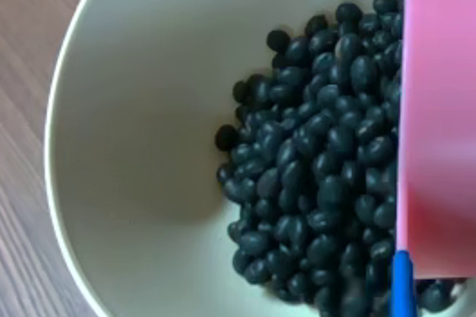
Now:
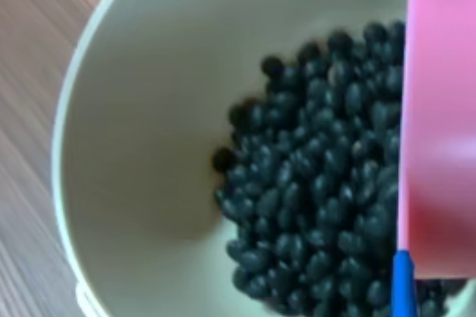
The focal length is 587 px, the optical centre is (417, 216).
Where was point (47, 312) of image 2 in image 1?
[69, 306]
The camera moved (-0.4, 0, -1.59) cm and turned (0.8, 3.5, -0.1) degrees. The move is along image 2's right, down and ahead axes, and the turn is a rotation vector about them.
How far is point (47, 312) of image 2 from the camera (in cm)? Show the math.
Match in image 1: (69, 306)
Lens distortion: small
With the camera's turn undone = (69, 306) rotated by (-0.8, -3.5, 0.1) degrees = (18, 317)
Disparity in x = 18 - 47 = -29 px
Pixels from centre = 18 - 417 = -399 px
Depth = (focal length * move right - pixels from centre * move ahead) / disparity = (587 * (-0.4) - (-399) * (-1.59)) / (-29) = (-234.8 - 634.41) / (-29) = -869.21 / (-29) = 30.0 cm
